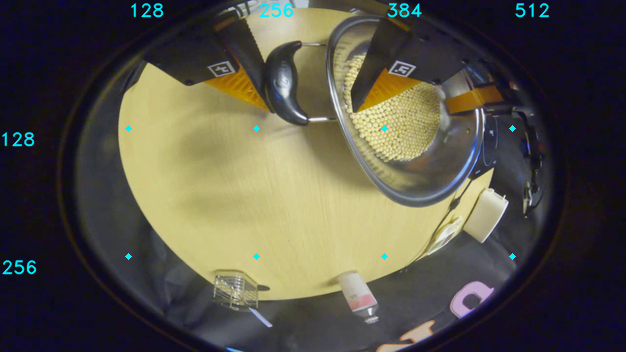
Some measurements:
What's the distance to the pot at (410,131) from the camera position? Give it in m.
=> 0.194 m
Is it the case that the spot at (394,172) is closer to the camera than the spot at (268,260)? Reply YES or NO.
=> YES
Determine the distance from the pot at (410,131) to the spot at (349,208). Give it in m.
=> 0.164 m
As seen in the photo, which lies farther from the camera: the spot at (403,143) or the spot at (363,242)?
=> The spot at (363,242)
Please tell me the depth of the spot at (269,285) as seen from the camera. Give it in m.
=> 0.294 m
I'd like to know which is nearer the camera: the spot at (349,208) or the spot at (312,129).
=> The spot at (312,129)
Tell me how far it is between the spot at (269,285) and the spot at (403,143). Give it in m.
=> 0.458 m
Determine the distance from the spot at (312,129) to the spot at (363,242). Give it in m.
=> 0.260 m
